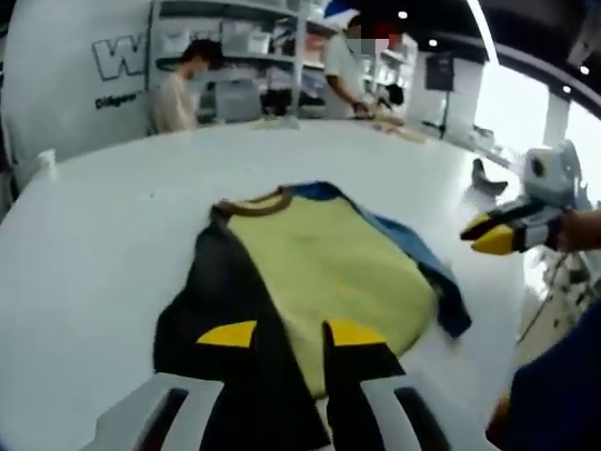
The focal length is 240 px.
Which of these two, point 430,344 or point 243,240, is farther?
point 243,240

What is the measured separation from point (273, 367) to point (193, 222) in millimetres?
257

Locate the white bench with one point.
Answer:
(83,261)

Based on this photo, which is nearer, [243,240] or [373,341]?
[373,341]

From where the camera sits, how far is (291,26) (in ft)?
7.179

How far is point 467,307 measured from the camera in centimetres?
24.5

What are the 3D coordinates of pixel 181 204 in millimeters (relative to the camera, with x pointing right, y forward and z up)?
(-209, 378, 35)

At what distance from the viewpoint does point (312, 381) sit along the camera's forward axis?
6.24 inches

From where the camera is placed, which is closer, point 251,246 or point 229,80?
point 251,246

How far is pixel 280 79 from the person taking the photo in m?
2.622

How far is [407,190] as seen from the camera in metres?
0.543

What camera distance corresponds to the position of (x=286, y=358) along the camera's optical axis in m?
0.169

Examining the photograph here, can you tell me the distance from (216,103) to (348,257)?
2.145m

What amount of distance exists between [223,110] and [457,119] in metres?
4.524

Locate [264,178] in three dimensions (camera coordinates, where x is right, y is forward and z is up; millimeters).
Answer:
(-77, 503, 103)

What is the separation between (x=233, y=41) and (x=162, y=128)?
164.2 cm

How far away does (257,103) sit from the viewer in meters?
2.094

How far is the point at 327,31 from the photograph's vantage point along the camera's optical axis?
2.199 metres
